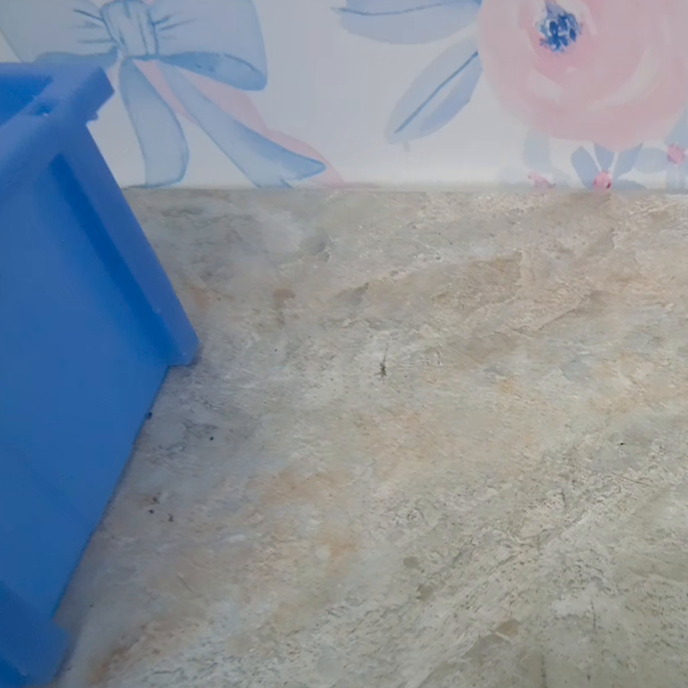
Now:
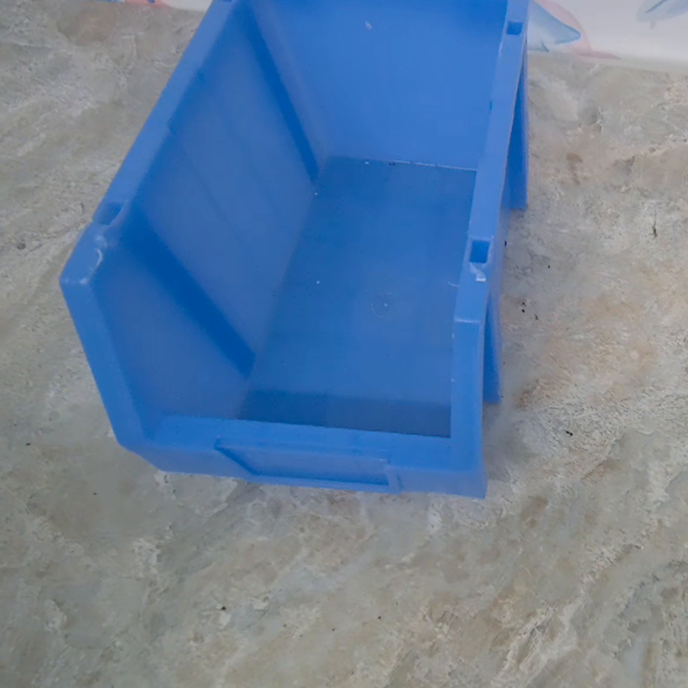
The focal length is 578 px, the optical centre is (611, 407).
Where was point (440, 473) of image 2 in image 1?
out of view
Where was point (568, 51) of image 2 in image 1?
[311, 184]
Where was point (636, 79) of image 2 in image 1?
[383, 202]
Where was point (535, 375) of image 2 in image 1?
[139, 619]
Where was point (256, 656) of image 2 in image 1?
out of view
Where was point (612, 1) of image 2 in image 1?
[349, 124]
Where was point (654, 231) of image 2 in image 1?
[383, 369]
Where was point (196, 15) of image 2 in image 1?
out of view
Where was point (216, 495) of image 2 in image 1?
out of view
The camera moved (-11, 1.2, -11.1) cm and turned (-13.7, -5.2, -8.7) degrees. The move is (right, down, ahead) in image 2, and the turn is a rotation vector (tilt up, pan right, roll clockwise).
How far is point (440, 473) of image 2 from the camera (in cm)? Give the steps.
Match in image 1: out of view, so can't triangulate
Estimated depth: about 25.4 cm
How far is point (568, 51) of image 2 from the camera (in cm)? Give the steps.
Match in image 1: (311, 184)
Lens distortion: small, but non-square pixels can throw off triangulation
Estimated depth: about 49.4 cm
